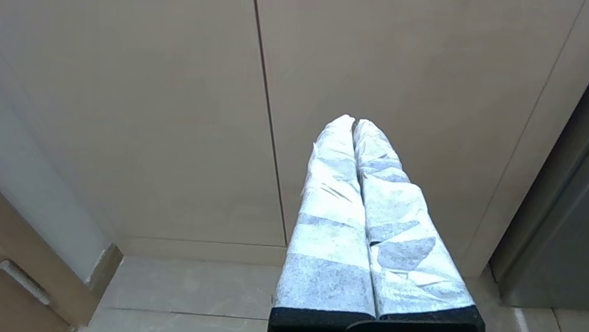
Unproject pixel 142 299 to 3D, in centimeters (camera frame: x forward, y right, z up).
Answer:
(106.8, -39.8, -34.7)

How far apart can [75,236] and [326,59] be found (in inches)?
29.03

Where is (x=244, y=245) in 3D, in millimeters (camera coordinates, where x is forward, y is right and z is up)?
(1041, -131, -203)

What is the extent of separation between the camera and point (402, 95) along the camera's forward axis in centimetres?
63.7

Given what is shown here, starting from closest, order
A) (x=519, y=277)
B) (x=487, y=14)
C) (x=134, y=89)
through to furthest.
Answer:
(x=487, y=14), (x=134, y=89), (x=519, y=277)

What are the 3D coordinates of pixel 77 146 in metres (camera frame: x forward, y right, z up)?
(0.804, -0.431, 0.041)

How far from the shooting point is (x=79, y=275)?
98.1 centimetres

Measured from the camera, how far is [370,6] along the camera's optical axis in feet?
1.743

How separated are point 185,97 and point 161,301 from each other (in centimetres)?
62.1

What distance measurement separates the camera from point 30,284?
2.695ft

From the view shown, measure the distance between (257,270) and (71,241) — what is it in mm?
449

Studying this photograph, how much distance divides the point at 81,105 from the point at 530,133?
2.624ft

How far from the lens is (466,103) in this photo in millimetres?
635

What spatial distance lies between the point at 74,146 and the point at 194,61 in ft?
1.156

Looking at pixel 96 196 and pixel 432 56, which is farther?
pixel 96 196

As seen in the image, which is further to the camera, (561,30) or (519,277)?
(519,277)

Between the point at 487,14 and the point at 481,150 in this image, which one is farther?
the point at 481,150

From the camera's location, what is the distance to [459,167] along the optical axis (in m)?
0.749

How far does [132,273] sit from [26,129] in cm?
50.2

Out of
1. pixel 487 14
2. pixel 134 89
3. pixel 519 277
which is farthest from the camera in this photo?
pixel 519 277

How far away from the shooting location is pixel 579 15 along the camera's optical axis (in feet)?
1.668

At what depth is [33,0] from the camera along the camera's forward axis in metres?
0.576

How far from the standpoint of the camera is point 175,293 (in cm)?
106.9
